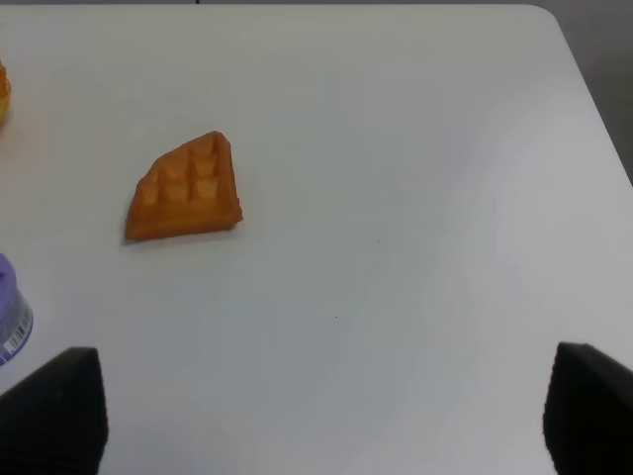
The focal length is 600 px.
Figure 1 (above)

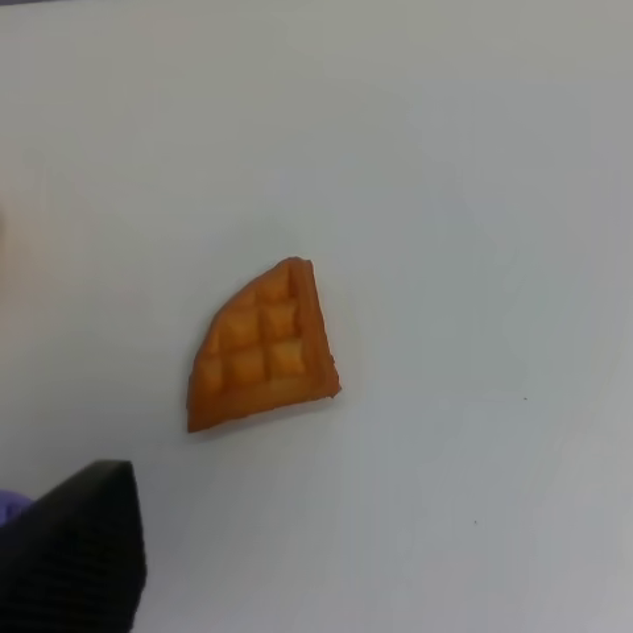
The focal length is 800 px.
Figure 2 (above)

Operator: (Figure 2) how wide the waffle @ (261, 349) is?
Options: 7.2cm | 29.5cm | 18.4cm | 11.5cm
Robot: 7.2cm
